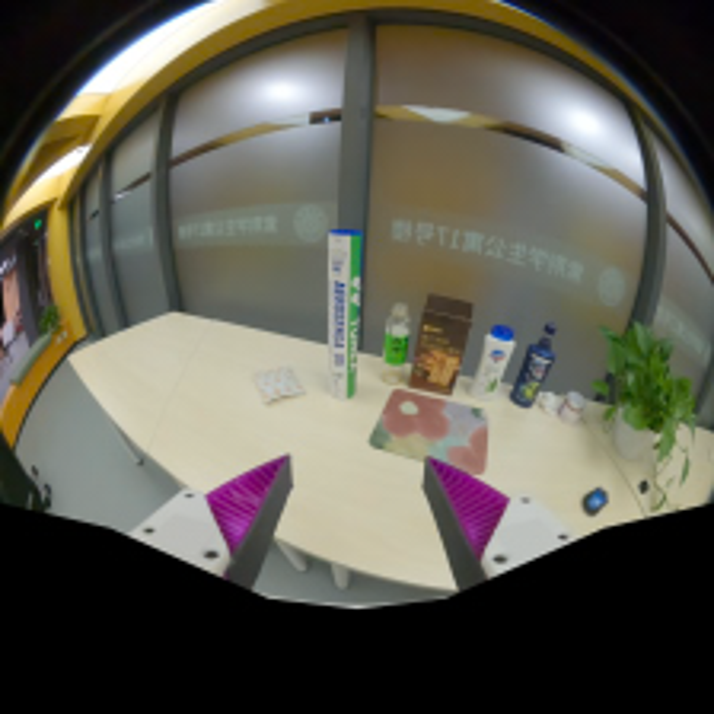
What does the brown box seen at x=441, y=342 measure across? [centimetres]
10.6 centimetres

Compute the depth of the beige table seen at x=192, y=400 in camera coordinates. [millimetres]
636 millimetres

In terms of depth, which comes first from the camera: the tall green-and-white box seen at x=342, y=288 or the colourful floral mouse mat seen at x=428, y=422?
the tall green-and-white box

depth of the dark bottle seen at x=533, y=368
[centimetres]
59.6 centimetres

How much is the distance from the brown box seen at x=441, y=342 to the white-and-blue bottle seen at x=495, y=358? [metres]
0.144 metres

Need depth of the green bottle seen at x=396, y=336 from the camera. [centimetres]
65.9 centimetres

